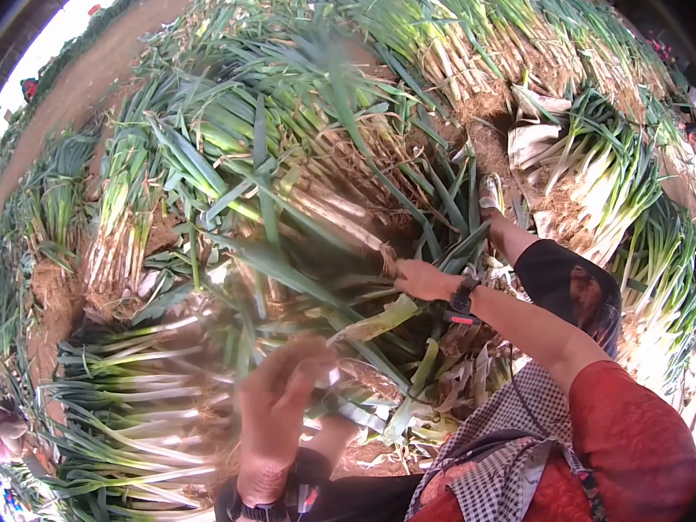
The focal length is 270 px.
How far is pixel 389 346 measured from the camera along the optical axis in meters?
0.533

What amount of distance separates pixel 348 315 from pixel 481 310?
0.860 feet

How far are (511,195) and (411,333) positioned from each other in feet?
1.877

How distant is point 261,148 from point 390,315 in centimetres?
49.4

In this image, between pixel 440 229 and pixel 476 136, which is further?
pixel 476 136

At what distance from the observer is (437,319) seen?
549 mm

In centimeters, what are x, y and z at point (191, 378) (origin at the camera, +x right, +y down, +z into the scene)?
(-45.1, 33.3, 63.7)

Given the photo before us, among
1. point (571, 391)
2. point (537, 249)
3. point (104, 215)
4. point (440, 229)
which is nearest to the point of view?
point (571, 391)

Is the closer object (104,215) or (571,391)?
(571,391)

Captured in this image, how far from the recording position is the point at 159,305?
74.8cm

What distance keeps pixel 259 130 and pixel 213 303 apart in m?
0.513

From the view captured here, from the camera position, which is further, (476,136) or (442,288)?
(476,136)

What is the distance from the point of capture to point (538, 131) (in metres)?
0.683

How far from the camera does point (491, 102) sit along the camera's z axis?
2.373 feet

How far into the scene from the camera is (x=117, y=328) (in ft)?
2.536

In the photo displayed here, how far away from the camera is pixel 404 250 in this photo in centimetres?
63.5

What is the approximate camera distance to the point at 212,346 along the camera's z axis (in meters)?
0.702

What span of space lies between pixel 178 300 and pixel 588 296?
106.1 centimetres

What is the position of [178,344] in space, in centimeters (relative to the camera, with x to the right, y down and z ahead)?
(-53.8, 25.8, 71.3)

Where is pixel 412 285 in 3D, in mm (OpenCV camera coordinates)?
(112, 41, 465)

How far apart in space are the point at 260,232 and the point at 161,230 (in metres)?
0.524

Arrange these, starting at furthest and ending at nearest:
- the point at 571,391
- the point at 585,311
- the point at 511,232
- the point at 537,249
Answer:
1. the point at 511,232
2. the point at 537,249
3. the point at 585,311
4. the point at 571,391

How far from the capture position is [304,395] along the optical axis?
216 mm
